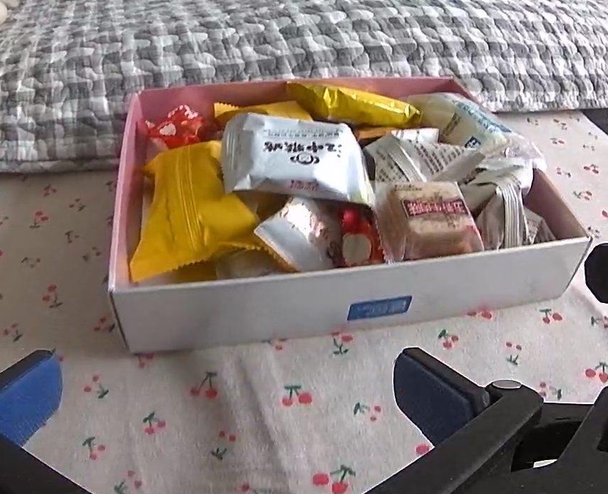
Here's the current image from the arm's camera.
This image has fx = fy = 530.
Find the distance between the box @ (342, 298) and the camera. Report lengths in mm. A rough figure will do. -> 249 millimeters
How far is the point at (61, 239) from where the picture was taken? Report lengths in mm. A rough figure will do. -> 322 millimeters
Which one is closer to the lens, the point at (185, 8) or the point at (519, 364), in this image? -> the point at (519, 364)
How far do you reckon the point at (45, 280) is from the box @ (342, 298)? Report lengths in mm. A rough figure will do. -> 180 millimeters
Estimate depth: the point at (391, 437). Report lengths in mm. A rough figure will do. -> 224 millimeters
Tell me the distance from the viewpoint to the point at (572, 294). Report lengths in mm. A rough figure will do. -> 293 millimeters
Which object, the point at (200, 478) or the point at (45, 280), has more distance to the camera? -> the point at (45, 280)
